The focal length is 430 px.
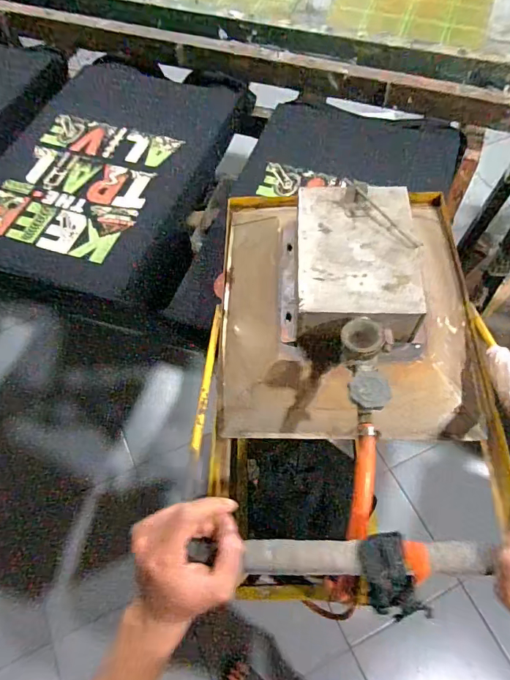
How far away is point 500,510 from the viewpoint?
1.671ft

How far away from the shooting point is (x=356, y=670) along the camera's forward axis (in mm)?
1180

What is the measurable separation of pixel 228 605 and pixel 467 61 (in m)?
1.459

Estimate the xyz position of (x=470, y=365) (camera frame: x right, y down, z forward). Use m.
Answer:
(0.302, 0.038, 0.604)

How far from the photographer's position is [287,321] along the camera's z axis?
1.913 feet

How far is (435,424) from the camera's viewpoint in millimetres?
561

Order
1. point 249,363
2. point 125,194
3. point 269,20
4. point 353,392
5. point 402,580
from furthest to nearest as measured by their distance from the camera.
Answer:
point 269,20
point 125,194
point 249,363
point 353,392
point 402,580

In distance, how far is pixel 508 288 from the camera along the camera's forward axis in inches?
60.20

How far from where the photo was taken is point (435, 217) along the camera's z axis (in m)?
0.740

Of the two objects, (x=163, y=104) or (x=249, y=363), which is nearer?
(x=249, y=363)

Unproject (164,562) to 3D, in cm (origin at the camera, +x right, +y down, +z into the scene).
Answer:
(-7.0, 17.2, 32.2)

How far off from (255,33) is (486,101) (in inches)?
21.79

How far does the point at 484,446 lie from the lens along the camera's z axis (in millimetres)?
550

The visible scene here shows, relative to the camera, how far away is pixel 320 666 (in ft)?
3.894

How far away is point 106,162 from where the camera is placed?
931mm

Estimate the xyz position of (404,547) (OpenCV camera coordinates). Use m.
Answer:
(0.128, 0.178, 0.356)

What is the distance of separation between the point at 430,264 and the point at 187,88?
80.1 cm

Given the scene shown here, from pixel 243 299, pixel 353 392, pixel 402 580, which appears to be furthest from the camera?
pixel 243 299

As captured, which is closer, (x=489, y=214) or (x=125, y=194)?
(x=125, y=194)

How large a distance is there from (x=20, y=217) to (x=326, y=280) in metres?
0.645

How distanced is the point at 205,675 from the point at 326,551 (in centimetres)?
108.7

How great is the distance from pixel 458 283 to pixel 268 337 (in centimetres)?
32.1

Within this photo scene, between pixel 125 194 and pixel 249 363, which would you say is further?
pixel 125 194
